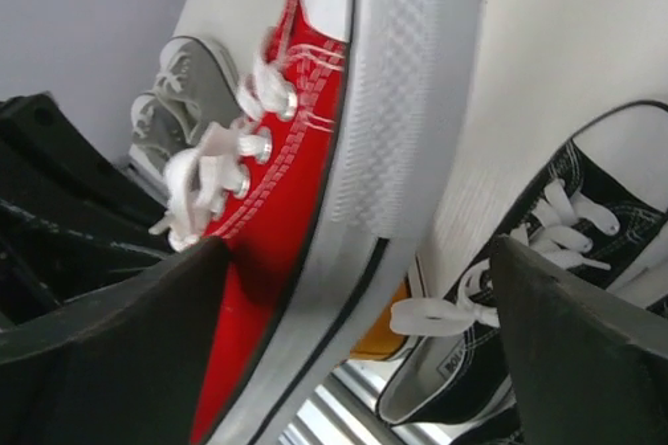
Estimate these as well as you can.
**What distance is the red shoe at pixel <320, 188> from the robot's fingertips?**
Around 3.9 cm

